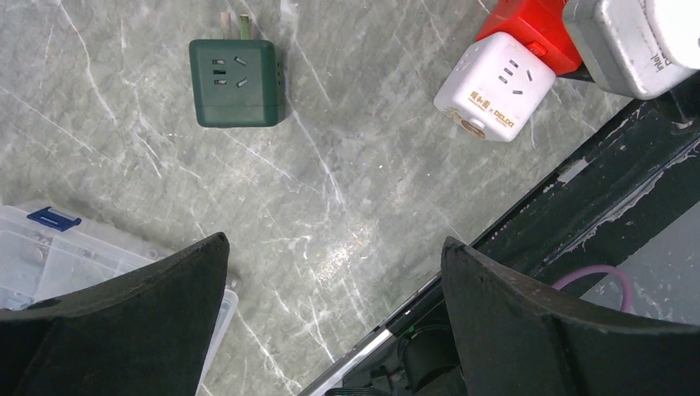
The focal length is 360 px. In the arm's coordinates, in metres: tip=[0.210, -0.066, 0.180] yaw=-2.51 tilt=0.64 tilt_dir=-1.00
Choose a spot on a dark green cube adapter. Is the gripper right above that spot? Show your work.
Dark green cube adapter: at (237, 65)
Where the gripper would land: (334, 171)
Gap right in the picture ~ -0.065 m
Gap up in the picture ~ 0.082 m
Picture right, in the arm's axes = (cos(yaw), sin(yaw)) = (cos(-2.51), sin(-2.51)) = (-0.807, -0.590)
Picture up, in the arm's axes = (-sin(yaw), cos(yaw)) = (0.590, -0.807)
Move = gap right * picture right + gap up * picture up = -0.065 * (-0.807, -0.590) + 0.082 * (0.590, -0.807) = (0.101, -0.028) m
Goal = tip + move = (0.210, -0.066) + (0.101, -0.028) = (0.311, -0.094) m
Length of the move = sqrt(0.101**2 + (-0.028)**2) = 0.105 m
Lined up (within 0.02 m)? 0.105 >= 0.02, so no
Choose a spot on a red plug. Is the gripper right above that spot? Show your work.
Red plug: at (528, 18)
Where the gripper would land: (334, 171)
Gap right in the picture ~ 0.125 m
Gap up in the picture ~ 0.113 m
Picture right, in the arm's axes = (cos(yaw), sin(yaw)) = (cos(-2.51), sin(-2.51)) = (-0.807, -0.590)
Picture up, in the arm's axes = (-sin(yaw), cos(yaw)) = (0.590, -0.807)
Move = gap right * picture right + gap up * picture up = 0.125 * (-0.807, -0.590) + 0.113 * (0.590, -0.807) = (-0.034, -0.165) m
Goal = tip + move = (0.210, -0.066) + (-0.034, -0.165) = (0.176, -0.231) m
Length of the move = sqrt((-0.034)**2 + (-0.165)**2) = 0.168 m
Lined up (within 0.02 m)? 0.168 >= 0.02, so no
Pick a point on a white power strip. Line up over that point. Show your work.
White power strip: at (499, 82)
Where the gripper would land: (334, 171)
Gap right in the picture ~ 0.115 m
Gap up in the picture ~ 0.074 m
Picture right, in the arm's axes = (cos(yaw), sin(yaw)) = (cos(-2.51), sin(-2.51)) = (-0.807, -0.590)
Picture up, in the arm's axes = (-sin(yaw), cos(yaw)) = (0.590, -0.807)
Move = gap right * picture right + gap up * picture up = 0.115 * (-0.807, -0.590) + 0.074 * (0.590, -0.807) = (-0.049, -0.128) m
Goal = tip + move = (0.210, -0.066) + (-0.049, -0.128) = (0.161, -0.194) m
Length of the move = sqrt((-0.049)**2 + (-0.128)**2) = 0.137 m
Already lined up (within 0.02 m)? 0.137 >= 0.02, so no
